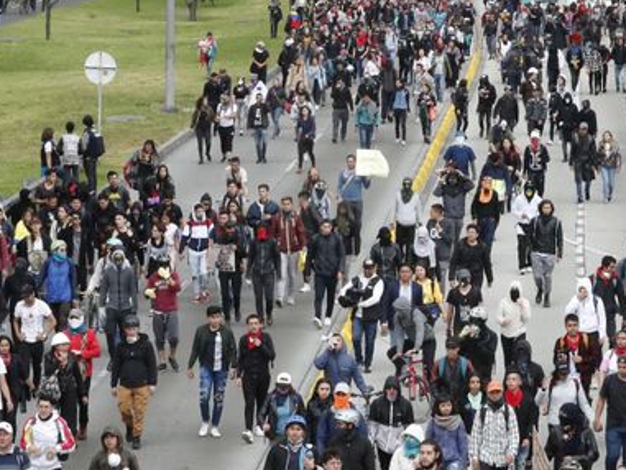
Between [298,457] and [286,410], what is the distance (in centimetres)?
206

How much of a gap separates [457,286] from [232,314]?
15.3 ft

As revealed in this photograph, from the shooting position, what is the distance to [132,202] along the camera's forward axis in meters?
32.8

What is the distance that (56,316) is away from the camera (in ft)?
90.4

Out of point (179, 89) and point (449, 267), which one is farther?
point (179, 89)

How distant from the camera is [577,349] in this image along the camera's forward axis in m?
23.7

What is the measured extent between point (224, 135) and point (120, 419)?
1825 cm

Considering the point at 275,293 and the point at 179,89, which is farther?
the point at 179,89

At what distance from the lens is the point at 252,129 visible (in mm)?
45703

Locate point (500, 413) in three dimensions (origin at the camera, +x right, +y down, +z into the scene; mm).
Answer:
(1409, 1343, 19837)

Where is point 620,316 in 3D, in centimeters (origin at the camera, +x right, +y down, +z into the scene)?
(324, 86, 2774)

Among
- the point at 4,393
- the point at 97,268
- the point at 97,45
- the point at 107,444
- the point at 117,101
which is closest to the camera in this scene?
the point at 107,444

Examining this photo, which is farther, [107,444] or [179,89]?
[179,89]

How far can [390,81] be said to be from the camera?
47.9m

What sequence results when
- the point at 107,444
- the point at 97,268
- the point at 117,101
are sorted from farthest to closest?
the point at 117,101
the point at 97,268
the point at 107,444

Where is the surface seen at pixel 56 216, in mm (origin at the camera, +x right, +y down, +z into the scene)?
(-2916, -214, 30315)

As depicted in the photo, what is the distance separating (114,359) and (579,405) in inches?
196

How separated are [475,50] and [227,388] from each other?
41229mm

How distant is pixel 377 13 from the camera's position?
68.1 m

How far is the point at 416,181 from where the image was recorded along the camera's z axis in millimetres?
41403

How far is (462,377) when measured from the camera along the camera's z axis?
21479 millimetres

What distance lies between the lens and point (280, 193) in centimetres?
4055

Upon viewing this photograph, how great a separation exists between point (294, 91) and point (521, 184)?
9.39 meters
